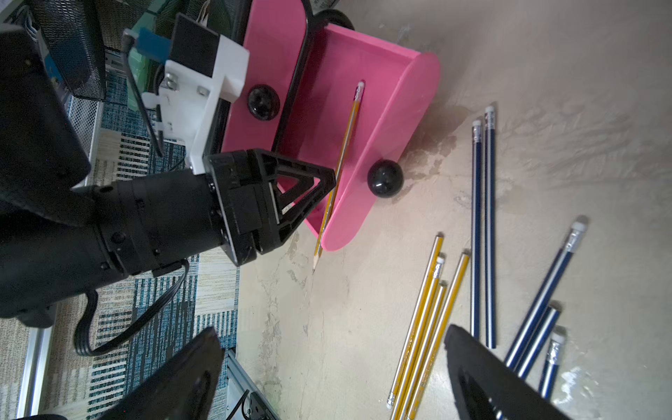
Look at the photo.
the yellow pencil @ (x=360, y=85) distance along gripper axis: 21.6cm
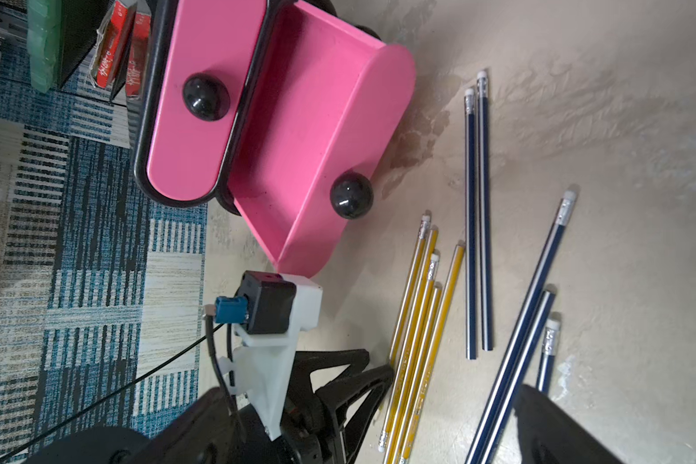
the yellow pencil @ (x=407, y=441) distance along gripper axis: 9.0cm
